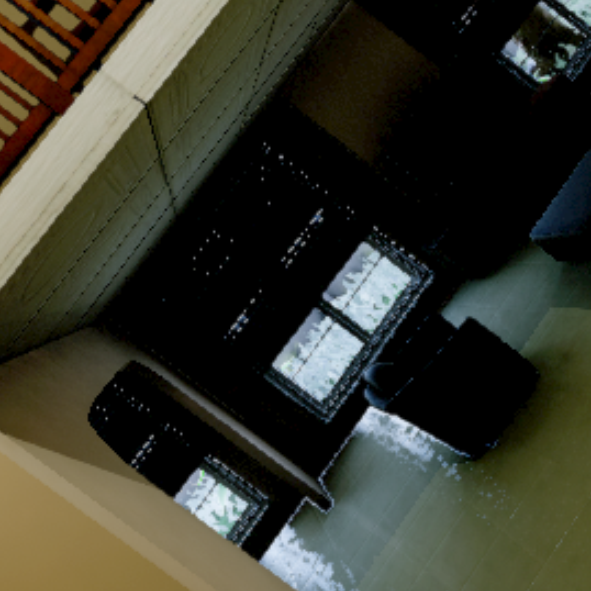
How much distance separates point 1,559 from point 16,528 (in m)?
0.11

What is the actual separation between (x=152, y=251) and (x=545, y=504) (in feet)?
14.3

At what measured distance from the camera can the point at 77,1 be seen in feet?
14.2

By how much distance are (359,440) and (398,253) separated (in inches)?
78.7

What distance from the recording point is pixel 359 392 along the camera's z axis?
300 inches

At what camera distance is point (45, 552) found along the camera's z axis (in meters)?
2.39

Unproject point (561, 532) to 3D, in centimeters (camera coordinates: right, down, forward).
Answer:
(136, 120, 382)

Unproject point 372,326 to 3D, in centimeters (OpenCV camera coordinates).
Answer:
(112, 41, 1074)

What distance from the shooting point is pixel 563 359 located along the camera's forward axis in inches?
192

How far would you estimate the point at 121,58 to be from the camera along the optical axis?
2391 millimetres

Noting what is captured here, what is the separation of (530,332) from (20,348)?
375cm

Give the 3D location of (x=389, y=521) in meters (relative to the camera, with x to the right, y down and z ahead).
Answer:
(0.70, 1.69, 5.56)

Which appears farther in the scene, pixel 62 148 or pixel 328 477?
pixel 328 477

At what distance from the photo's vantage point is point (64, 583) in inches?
94.6

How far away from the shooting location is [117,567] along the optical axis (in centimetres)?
243

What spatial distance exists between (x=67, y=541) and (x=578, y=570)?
2.45m

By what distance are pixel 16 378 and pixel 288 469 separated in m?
3.89

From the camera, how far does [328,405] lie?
760cm

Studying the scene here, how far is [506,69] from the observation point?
7.76 m
